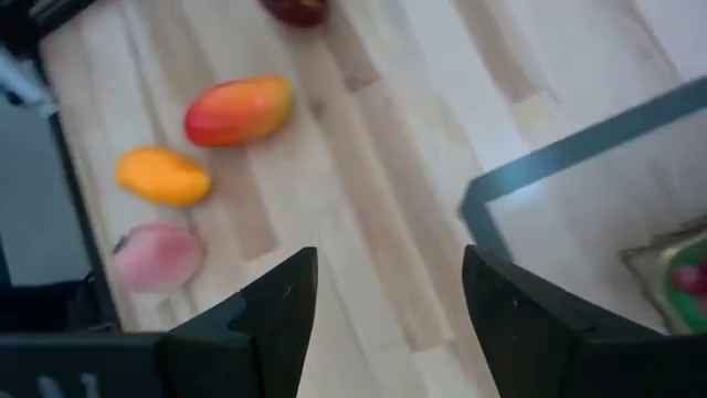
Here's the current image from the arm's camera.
<question>up or down in the picture so the gripper points at the dark red fruit @ (307,16)
1. up
2. down</question>
<answer>1.</answer>
<question>Is it a move to the right to line the TCP up with the fuzzy pink toy peach?
1. No
2. Yes</question>
<answer>1.</answer>
<question>Along the gripper's axis, how far is the dark red fruit @ (307,16) ahead of the jaws?
1. 465 mm
2. 132 mm
3. 306 mm
4. 201 mm</question>
<answer>3.</answer>
<question>Can you confirm the dark red fruit @ (307,16) lies to the right of the end effector?
1. Yes
2. No</question>
<answer>2.</answer>
<question>How much further along its pointing direction must the tool tip go to reach the level of the fuzzy pink toy peach?
1. 50 mm
2. 82 mm
3. 134 mm
4. 219 mm</question>
<answer>4.</answer>
